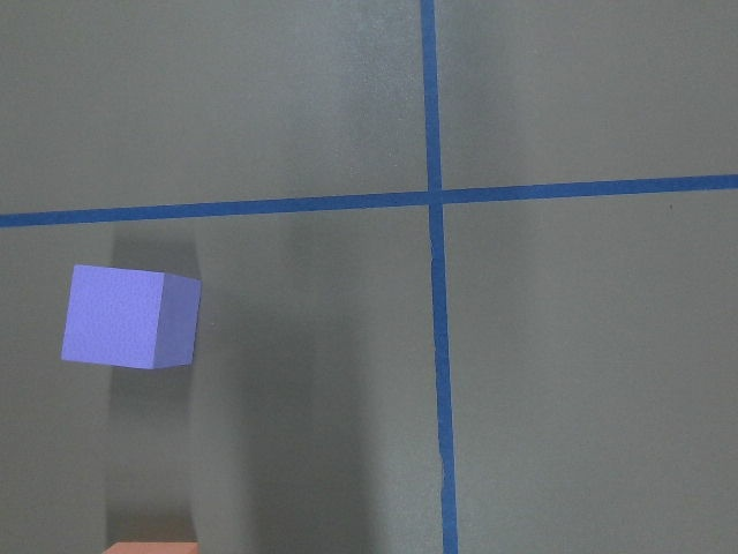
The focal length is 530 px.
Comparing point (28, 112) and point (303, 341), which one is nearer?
point (303, 341)

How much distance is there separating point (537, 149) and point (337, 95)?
152mm

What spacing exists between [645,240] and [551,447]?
0.516 ft

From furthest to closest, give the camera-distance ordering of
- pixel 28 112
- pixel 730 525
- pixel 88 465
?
pixel 28 112
pixel 88 465
pixel 730 525

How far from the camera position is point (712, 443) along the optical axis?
35.7 cm

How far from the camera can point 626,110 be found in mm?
379

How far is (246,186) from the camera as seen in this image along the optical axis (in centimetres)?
39.6

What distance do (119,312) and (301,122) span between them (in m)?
0.184

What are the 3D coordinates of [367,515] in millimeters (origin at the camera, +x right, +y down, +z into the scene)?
(-1, 167, 370)

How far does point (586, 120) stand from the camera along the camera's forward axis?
1.248 feet

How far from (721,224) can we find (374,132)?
0.252 m

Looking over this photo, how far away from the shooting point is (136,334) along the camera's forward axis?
0.331 m

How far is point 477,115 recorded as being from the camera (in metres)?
0.387

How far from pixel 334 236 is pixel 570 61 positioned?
0.212 metres

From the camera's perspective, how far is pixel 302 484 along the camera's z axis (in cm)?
37.5

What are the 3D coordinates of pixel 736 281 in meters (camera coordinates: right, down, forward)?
(0.252, 0.004, 0.364)

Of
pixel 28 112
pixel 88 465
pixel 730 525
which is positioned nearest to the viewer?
pixel 730 525

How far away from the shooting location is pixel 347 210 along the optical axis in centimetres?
38.9

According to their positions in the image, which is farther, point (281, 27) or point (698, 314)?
point (281, 27)

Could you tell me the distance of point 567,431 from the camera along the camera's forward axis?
365 mm

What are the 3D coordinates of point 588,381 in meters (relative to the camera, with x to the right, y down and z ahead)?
(0.151, 0.073, 0.366)

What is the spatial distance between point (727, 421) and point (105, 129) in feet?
1.622

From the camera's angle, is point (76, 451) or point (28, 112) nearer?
point (76, 451)
